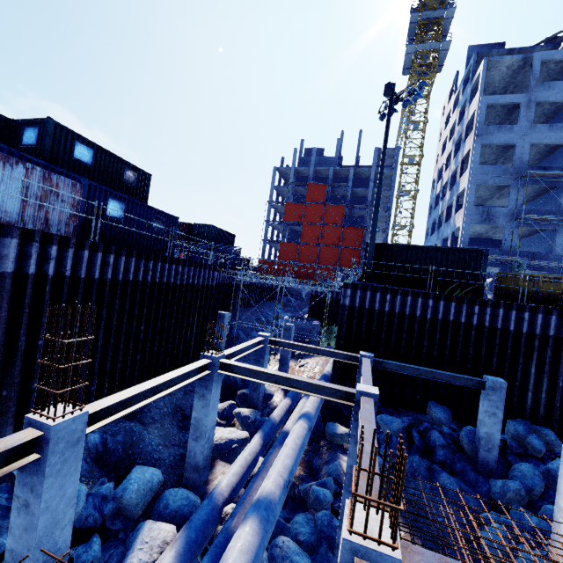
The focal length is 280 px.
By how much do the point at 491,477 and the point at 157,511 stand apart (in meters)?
12.0

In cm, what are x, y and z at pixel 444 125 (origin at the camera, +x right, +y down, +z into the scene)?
(2504, -2396, 4319)

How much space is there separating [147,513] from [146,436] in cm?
316

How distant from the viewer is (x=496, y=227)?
95.8 feet

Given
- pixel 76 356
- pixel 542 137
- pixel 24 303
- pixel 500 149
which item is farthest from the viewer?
pixel 500 149

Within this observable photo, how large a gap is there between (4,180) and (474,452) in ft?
65.0

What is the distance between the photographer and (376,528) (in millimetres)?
3230

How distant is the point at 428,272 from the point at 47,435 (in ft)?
53.8

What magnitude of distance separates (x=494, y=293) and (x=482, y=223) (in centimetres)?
1542

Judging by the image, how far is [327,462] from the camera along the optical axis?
11.8 metres

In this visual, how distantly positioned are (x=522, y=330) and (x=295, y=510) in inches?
492

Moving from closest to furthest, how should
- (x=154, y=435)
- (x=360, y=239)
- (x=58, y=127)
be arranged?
1. (x=154, y=435)
2. (x=58, y=127)
3. (x=360, y=239)

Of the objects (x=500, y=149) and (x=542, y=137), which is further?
(x=500, y=149)

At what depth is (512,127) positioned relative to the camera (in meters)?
27.0

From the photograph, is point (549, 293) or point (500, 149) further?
point (500, 149)

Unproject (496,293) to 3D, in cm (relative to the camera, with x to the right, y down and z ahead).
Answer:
(1187, 66, 1553)

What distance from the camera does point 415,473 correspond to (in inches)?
425

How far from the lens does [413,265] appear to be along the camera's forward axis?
15.8 meters

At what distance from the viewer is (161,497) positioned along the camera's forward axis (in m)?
7.75

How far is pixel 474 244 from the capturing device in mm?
34438

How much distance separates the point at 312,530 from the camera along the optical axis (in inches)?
334

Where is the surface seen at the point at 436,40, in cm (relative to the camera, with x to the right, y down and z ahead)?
(2163, -3352, 3922)

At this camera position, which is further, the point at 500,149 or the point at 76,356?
the point at 500,149
